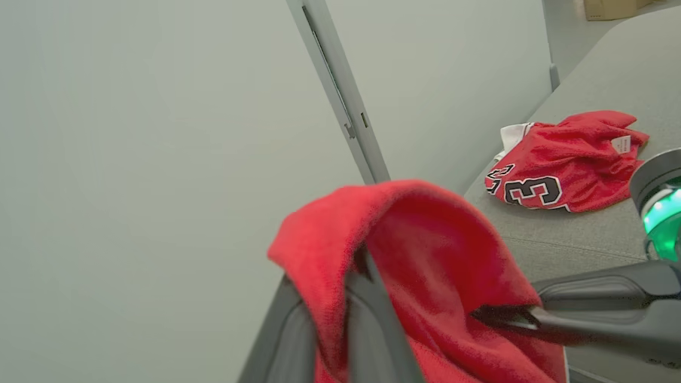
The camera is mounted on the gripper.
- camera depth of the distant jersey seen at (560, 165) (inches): 19.6
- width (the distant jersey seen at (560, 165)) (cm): 13.2
